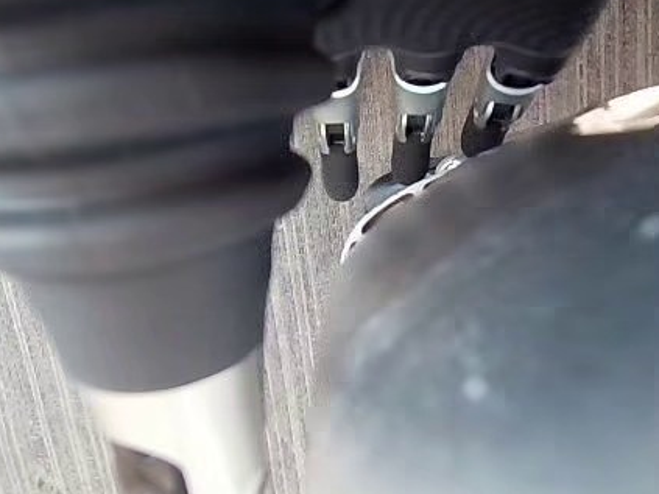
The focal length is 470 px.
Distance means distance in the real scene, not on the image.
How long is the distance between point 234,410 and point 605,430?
56mm

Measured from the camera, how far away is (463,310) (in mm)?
98

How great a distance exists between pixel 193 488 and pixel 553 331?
0.224 feet

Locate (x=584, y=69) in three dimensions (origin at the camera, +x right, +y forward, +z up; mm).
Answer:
(313, 595, 215)

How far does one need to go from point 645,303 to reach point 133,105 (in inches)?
3.20

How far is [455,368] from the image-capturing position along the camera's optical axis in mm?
89

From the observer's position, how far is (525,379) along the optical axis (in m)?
0.08

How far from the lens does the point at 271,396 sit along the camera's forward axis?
0.64 m

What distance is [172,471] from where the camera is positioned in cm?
7.3

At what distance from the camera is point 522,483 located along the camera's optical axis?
0.07m

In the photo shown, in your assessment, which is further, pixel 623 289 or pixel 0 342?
pixel 0 342

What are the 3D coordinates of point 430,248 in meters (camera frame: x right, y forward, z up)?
(0.025, 0.118, -0.001)

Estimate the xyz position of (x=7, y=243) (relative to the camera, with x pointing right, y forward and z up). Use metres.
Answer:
(-0.033, 0.050, 0.000)

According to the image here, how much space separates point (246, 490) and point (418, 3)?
83 mm

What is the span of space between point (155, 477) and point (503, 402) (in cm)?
6.0

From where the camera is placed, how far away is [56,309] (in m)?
0.05

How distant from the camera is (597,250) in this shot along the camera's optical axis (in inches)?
3.60

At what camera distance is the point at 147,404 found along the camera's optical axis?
0.203 feet

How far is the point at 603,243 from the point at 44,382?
79.9 centimetres

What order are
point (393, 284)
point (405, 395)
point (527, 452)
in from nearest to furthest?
point (527, 452)
point (405, 395)
point (393, 284)

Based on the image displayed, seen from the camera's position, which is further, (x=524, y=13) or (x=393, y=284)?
(x=393, y=284)

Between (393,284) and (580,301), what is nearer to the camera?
(580,301)

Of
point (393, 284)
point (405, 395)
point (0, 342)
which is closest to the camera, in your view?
point (405, 395)
